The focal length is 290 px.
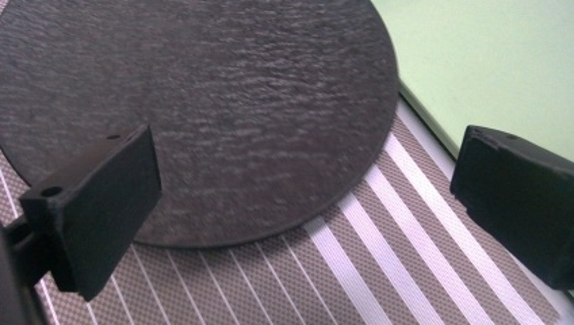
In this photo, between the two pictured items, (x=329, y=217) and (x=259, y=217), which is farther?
(x=329, y=217)

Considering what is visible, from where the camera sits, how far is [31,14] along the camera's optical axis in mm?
161

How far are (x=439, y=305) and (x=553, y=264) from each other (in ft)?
0.316

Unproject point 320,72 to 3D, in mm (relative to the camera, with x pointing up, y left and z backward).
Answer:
(53, -19, -172)

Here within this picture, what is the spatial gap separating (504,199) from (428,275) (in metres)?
0.093

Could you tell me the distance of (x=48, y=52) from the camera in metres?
0.155

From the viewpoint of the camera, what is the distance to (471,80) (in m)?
0.202

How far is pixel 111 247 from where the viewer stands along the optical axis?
2.66 inches

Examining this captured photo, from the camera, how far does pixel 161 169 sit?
14.0 centimetres

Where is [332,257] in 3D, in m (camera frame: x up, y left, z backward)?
(-0.048, -0.023, -0.147)

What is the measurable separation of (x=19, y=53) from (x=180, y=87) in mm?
80

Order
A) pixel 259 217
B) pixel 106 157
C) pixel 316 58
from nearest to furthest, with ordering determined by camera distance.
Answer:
pixel 106 157, pixel 259 217, pixel 316 58

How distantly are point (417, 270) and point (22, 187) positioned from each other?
19.8cm

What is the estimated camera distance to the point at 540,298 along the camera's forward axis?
0.154m

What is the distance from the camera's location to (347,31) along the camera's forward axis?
0.180m

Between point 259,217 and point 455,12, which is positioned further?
point 455,12

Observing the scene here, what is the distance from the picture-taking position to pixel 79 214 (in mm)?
57

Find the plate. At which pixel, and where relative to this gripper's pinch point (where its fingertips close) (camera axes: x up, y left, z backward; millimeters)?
[224,102], offset (29, 40, -55)
